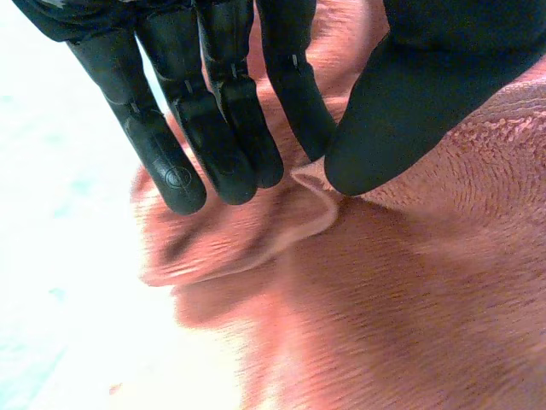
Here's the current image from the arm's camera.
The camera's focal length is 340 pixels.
How far does the camera sit from the surface at (124, 142), in cm?
The estimated depth of the surface at (124, 142) from the camera is 74.7 centimetres.
Which one is more in the foreground, the surface at (49, 167) or the surface at (31, 336)?
When the surface at (49, 167) and the surface at (31, 336) are compared by distance to the camera, the closer is the surface at (31, 336).
Give me the depth of the surface at (71, 103). Report lengths in cm.
The depth of the surface at (71, 103) is 69.4 centimetres.
